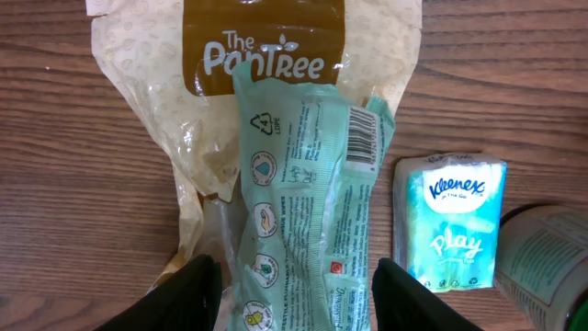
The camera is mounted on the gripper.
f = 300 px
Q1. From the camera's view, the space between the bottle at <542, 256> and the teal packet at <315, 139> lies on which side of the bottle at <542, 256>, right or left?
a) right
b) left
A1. b) left

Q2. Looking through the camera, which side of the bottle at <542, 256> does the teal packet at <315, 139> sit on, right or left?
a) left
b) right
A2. a) left

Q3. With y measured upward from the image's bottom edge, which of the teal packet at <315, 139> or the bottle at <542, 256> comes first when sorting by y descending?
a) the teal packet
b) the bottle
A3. a) the teal packet

